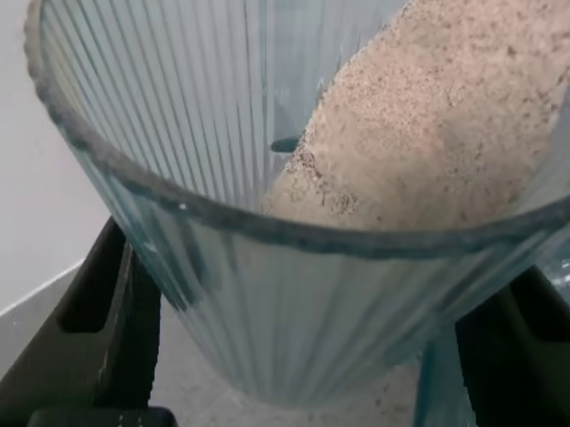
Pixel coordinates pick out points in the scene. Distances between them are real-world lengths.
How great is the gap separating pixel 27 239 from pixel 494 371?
0.501 metres

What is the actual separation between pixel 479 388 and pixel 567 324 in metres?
0.024

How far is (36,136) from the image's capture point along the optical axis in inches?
14.99

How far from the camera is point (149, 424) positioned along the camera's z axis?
60 mm

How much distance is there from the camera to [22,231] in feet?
1.499

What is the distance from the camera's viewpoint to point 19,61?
333 mm

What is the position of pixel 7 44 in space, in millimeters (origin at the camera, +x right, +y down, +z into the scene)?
(-213, -130, 322)

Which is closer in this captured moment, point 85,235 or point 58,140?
point 58,140

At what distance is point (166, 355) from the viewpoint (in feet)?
1.281

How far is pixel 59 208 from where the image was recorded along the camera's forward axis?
0.446 meters

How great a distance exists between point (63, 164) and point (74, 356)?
1.275ft

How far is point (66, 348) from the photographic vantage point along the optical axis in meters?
0.072

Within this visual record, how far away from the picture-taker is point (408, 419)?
0.269 meters

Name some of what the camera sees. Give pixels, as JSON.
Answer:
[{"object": "cup", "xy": [339, 294]}]

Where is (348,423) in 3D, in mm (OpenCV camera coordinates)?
(42, 138, 285)
